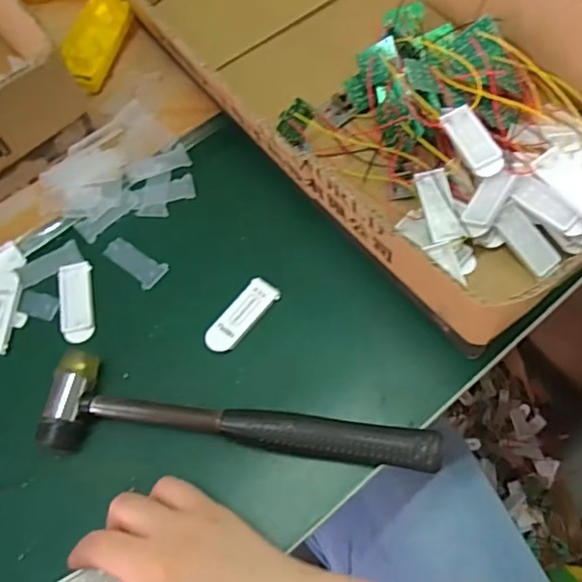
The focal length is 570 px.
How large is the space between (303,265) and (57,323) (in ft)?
0.56

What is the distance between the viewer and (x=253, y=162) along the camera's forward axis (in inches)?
17.42

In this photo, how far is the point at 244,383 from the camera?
0.36 m

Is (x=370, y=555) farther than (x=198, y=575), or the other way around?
(x=370, y=555)

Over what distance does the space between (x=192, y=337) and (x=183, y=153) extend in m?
0.16

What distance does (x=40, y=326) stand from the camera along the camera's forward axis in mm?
394

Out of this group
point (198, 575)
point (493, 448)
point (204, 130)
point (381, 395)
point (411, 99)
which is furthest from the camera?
point (493, 448)

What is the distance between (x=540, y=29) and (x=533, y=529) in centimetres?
82.9

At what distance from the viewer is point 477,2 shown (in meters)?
0.46

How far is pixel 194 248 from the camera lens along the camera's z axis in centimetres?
41.6

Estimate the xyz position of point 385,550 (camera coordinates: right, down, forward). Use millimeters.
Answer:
(76, 208, 456)

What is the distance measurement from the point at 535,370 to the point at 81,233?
0.93 metres

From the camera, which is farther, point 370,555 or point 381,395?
point 370,555

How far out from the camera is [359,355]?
36.9 cm

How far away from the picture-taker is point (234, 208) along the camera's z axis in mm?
430

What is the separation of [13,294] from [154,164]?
0.14 metres

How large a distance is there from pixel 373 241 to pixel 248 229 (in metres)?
0.10

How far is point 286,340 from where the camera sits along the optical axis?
0.38 metres

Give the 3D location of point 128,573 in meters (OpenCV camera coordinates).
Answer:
(-0.076, 0.133, 0.271)

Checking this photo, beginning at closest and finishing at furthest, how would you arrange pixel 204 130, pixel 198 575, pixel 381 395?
pixel 198 575 → pixel 381 395 → pixel 204 130

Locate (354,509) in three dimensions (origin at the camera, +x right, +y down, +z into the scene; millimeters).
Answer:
(53, 184, 480)

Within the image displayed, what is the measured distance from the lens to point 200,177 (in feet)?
1.46
